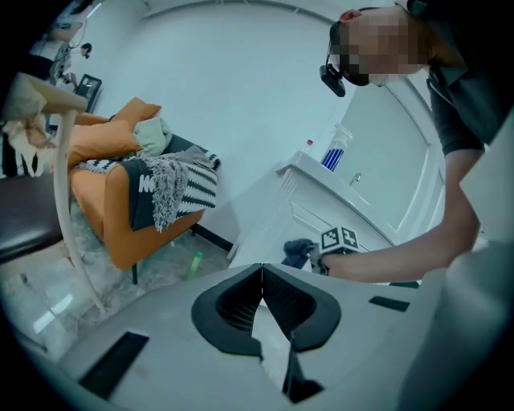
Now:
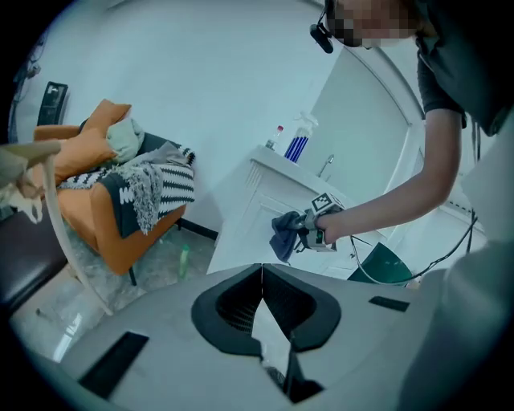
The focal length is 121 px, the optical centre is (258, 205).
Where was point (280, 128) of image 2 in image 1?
[310, 142]
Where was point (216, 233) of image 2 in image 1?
[231, 244]
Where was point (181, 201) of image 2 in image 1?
[202, 204]
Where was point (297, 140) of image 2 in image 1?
[333, 151]
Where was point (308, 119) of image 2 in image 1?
[343, 132]
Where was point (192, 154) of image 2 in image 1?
[217, 161]
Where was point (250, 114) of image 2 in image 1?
[279, 127]
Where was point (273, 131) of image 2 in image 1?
[302, 145]
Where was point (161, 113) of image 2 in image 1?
[192, 118]
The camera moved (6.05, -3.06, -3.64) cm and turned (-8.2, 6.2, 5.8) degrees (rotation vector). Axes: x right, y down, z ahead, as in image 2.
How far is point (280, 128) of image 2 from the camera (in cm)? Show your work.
In image 1: (310, 142)
Lens distortion: too large to triangulate
Estimated depth: about 62.0 cm
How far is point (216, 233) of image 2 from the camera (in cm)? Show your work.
In image 1: (231, 244)
Lens distortion: small
Corrected for the turn = (231, 244) rotated by (8.2, -6.2, -5.8) degrees = (221, 230)
Parallax in x = 221 - 216 = 5 px, too small to triangulate
Estimated depth: about 100.7 cm
